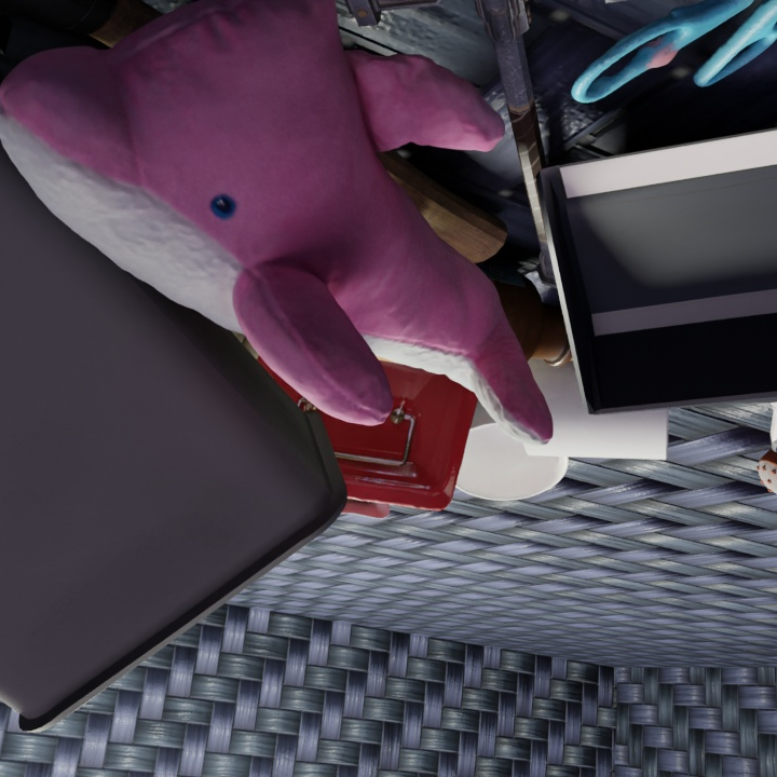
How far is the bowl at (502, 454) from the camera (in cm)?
82.3
